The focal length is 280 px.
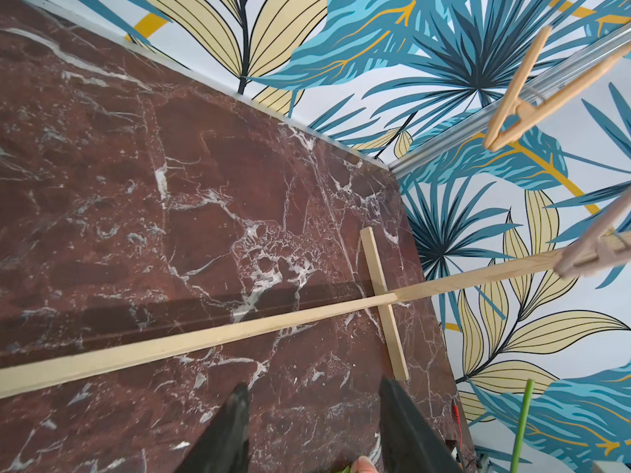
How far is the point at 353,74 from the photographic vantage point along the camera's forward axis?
505 mm

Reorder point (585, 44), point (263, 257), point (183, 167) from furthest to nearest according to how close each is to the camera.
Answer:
1. point (585, 44)
2. point (263, 257)
3. point (183, 167)

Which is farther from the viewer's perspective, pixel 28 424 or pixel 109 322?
pixel 109 322

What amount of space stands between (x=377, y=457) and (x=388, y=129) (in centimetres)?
62.1

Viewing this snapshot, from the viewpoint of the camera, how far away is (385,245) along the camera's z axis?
651 millimetres

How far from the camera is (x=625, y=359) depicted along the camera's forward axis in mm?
533

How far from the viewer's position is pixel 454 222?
2.490 feet

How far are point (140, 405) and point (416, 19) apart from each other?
1.897 feet

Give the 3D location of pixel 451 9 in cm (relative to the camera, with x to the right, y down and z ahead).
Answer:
(21.2, -33.1, 43.4)

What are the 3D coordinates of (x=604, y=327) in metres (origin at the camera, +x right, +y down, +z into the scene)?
(0.569, 0.167, 0.553)

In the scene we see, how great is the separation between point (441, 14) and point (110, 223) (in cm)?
53.2

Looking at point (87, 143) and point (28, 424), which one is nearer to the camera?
point (28, 424)

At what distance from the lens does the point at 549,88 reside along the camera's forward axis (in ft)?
2.044

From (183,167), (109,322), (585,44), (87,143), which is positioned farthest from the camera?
(585,44)

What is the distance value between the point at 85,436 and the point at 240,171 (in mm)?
304

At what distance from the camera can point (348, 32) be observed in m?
0.428

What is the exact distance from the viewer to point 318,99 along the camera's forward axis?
539 millimetres

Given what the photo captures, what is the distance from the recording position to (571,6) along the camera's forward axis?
1.561 feet

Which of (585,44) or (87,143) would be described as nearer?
(87,143)

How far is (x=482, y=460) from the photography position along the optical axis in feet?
2.210

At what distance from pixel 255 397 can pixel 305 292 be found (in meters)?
0.147

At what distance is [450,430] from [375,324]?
298 mm

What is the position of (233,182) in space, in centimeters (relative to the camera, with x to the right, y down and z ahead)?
(-11.3, -7.0, 39.0)
